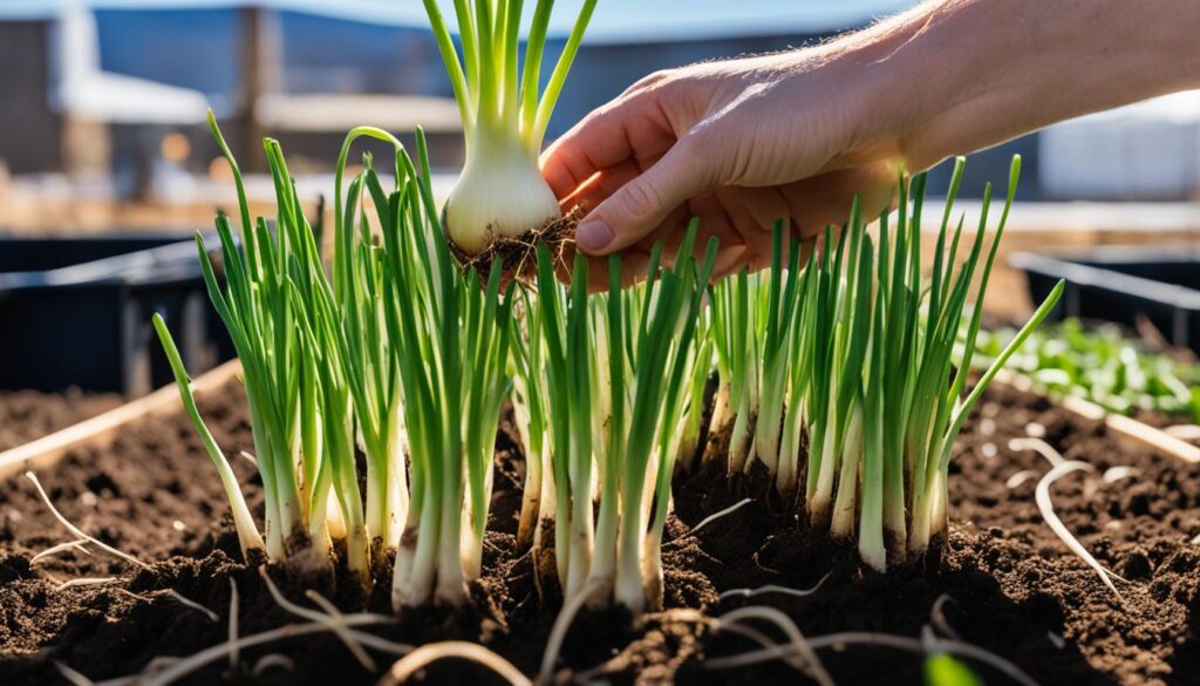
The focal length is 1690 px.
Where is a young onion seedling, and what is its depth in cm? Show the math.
Location: (861, 374)
Opposite edges: (811, 525), (919, 176)
Span in the image = √((919 − 811)² + (525 − 176)²) = 365 px
True span ≈ 17.7 cm
Depth = focal length × true span ÷ span in the image = 1690 × 17.7 ÷ 365 = 82.0 cm
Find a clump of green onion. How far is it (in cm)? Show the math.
Location: (365, 379)
Opposite edges: (347, 137), (411, 602)
Span in the image = √((411 − 347)² + (602 − 137)²) = 469 px
True span ≈ 21.3 cm
Depth = focal length × true span ÷ span in the image = 1690 × 21.3 ÷ 469 = 76.8 cm
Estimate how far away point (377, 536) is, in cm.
79.6
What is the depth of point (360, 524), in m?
0.777
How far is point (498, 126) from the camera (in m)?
0.825
